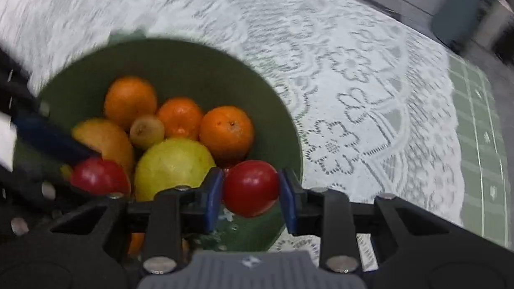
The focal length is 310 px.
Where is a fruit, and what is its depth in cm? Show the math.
Pixel: (176, 162)
Endpoints: (134, 176), (211, 155)
Apparent size = sqrt((211 - 134)^2 + (176 - 155)^2) = 80 px
Real size: about 5.8 cm
Distance = focal length * real size / apparent size = 310 * 5.8 / 80 = 22.5 cm
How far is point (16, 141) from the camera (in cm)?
16.3
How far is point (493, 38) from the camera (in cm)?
138.9
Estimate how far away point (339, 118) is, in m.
0.339
